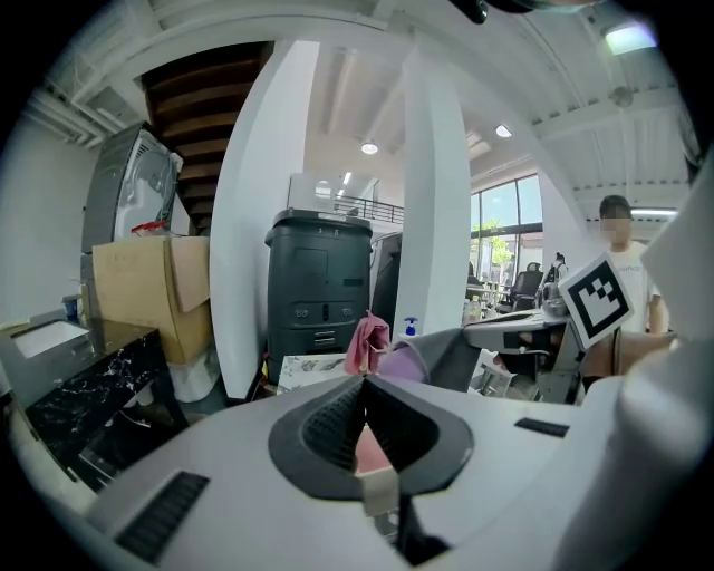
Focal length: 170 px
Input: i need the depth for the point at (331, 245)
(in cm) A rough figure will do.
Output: 80
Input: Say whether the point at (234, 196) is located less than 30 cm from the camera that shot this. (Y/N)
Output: N
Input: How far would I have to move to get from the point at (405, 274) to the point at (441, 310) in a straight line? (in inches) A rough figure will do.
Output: 9
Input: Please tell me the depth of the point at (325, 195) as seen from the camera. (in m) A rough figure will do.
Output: 1.87
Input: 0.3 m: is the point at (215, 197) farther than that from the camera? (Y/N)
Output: Y
